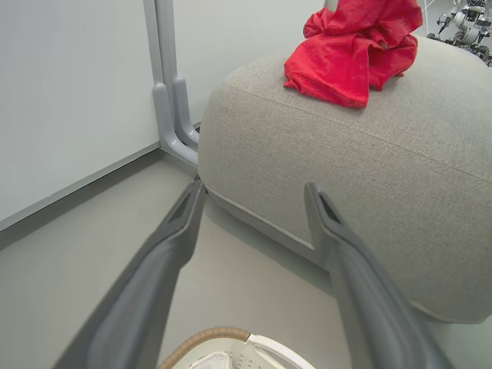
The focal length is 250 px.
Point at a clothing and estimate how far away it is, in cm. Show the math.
Position in the image: (352, 56)
Opposite edges: (291, 54), (416, 54)
Size in pixels = 416 − 291 = 125 px
Real size ≈ 18.1 cm
Distance from the camera = focal length × real size ÷ size in pixels = 250 × 18.1 ÷ 125 = 36.2 cm
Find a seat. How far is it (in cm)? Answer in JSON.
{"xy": [380, 195], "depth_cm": 32.2}
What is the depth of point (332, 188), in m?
0.351
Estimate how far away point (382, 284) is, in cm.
6.2
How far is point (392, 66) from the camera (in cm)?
35.7
